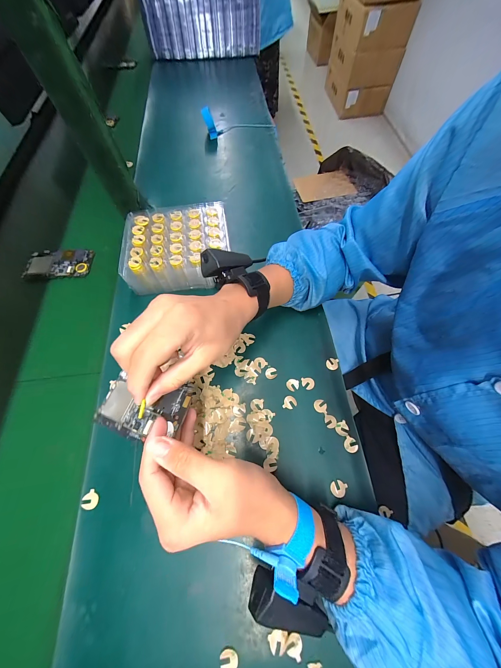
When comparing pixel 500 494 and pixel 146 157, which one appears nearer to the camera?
pixel 500 494

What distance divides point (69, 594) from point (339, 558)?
0.285 metres

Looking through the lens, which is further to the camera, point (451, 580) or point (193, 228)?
point (193, 228)

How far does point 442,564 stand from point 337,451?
0.424 feet

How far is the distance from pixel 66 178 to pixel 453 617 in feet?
3.904

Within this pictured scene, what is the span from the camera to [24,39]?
9.41 inches

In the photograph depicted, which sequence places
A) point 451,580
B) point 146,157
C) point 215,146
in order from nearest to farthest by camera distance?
point 451,580 < point 146,157 < point 215,146

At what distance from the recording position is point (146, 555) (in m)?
0.264

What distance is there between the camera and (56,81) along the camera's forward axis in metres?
0.272

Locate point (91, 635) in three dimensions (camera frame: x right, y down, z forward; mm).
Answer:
(-160, 305, 235)

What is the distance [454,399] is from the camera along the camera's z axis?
24.7 centimetres

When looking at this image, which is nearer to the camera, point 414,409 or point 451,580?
point 451,580

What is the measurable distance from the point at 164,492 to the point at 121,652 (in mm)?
205

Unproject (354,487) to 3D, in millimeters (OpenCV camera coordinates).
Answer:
(128, 189, 286)

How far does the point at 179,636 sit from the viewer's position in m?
0.242

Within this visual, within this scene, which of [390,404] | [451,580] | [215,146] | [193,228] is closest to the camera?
[451,580]

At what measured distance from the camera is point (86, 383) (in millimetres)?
357

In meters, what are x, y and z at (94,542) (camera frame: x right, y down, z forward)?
(-0.178, 0.238, 0.264)

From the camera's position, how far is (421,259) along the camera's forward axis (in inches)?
9.93

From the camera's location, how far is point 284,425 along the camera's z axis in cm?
31.5

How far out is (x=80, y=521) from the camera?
26.9 centimetres

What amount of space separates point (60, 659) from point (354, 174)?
1.062 meters

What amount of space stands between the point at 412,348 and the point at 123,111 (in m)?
1.439
